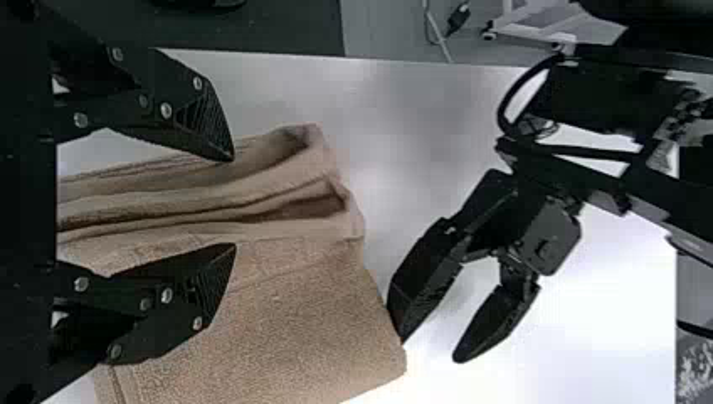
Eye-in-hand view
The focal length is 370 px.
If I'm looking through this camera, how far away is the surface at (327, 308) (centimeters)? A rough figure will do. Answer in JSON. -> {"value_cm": 25}
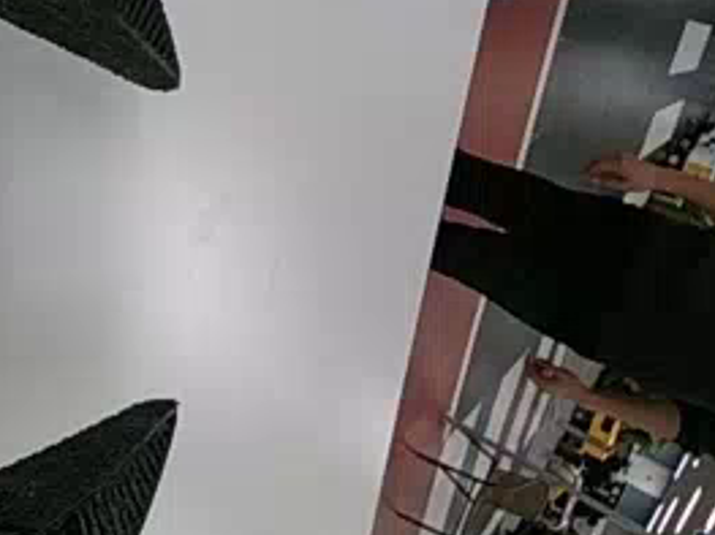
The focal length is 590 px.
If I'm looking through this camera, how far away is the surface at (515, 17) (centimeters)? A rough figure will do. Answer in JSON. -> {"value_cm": 234}
